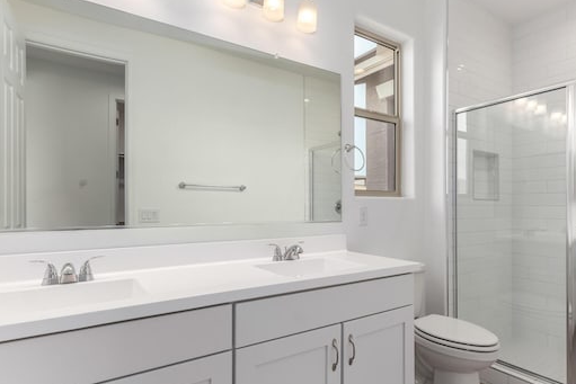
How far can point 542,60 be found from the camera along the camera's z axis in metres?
2.68

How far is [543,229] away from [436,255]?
2.21 feet

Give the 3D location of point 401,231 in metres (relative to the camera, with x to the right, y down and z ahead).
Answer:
(0.75, 0.26, 2.26)

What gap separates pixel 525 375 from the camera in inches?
76.3

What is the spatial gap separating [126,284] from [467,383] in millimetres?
1661

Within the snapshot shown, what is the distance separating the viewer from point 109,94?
54.7 inches

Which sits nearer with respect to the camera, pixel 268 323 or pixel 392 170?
pixel 268 323

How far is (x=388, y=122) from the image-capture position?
2.37 m

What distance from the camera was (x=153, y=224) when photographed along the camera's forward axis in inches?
56.5

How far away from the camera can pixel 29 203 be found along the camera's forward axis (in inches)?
49.1

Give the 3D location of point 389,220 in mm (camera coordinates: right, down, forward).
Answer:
(650, 182, 2193)

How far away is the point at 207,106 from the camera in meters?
1.61

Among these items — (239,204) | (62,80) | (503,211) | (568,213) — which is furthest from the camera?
(503,211)

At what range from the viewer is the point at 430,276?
238 centimetres

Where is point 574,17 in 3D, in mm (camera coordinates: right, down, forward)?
(2066, -1256, 2485)

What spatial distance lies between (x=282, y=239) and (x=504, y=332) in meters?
1.79

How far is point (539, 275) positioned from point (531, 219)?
14.8 inches

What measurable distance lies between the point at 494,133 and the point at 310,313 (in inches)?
78.8

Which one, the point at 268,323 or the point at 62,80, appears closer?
the point at 268,323

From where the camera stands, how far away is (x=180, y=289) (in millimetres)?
1047

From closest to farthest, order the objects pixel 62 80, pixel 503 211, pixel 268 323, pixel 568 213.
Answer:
pixel 268 323 < pixel 62 80 < pixel 568 213 < pixel 503 211

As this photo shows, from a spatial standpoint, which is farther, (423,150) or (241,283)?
(423,150)

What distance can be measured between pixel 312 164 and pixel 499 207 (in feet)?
4.82
